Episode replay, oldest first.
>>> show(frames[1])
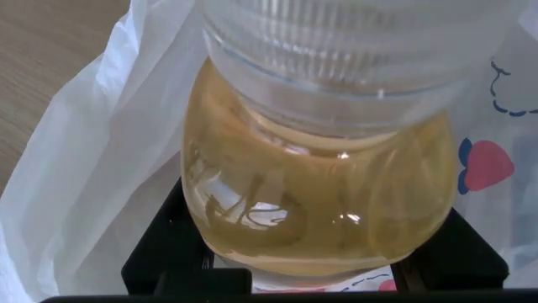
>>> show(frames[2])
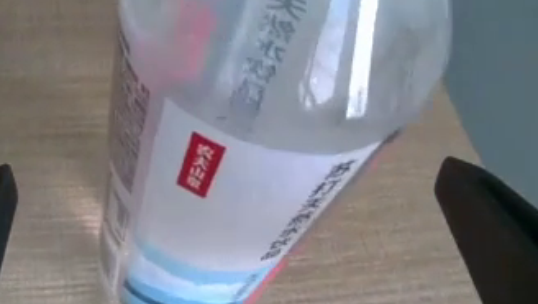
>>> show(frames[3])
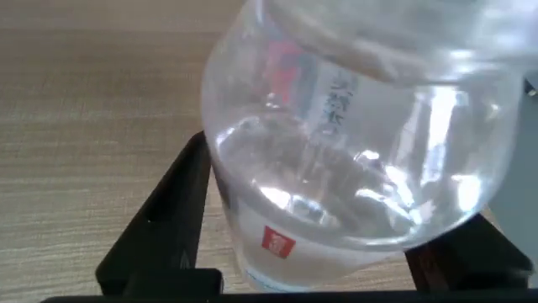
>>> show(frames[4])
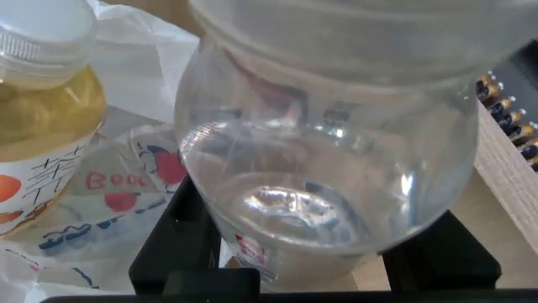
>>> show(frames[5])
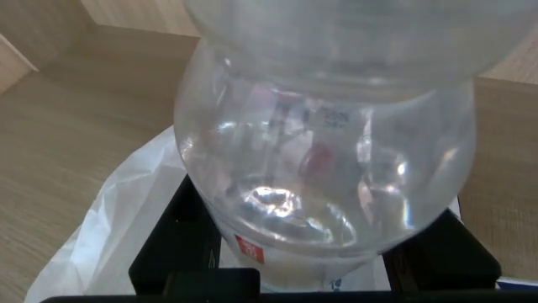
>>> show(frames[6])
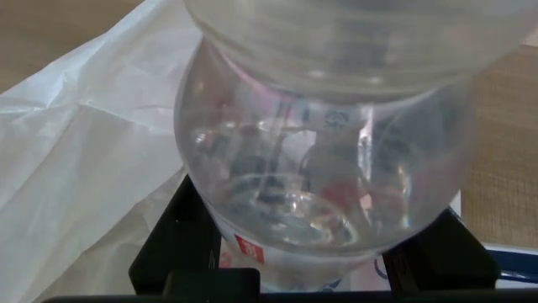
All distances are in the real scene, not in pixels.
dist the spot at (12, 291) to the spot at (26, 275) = 0.009 m
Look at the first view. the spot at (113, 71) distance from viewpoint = 0.179 m
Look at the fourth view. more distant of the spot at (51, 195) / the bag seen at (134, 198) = the bag seen at (134, 198)
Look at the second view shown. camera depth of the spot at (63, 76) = 0.229 m
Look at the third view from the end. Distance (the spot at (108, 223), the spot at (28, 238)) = 0.050 m
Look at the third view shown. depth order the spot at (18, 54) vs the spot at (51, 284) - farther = the spot at (18, 54)
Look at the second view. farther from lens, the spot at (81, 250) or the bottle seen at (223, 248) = the spot at (81, 250)
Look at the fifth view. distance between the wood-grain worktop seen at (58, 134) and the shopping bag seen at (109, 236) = 0.259 m
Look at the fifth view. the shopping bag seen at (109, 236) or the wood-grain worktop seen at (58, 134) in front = the shopping bag
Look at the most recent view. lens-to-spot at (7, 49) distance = 0.328 m
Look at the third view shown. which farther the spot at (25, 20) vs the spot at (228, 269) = the spot at (25, 20)
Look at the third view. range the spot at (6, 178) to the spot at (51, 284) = 0.073 m
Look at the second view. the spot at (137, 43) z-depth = 0.088 m
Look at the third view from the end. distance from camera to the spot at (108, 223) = 0.222 m
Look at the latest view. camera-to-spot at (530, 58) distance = 0.261 m
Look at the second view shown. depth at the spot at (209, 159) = 0.092 m
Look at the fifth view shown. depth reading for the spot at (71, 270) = 0.188 m
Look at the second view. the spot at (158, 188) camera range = 0.103 m
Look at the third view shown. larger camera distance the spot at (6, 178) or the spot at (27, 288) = the spot at (6, 178)
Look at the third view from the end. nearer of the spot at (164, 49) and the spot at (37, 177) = the spot at (37, 177)
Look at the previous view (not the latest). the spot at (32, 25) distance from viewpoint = 0.445 m
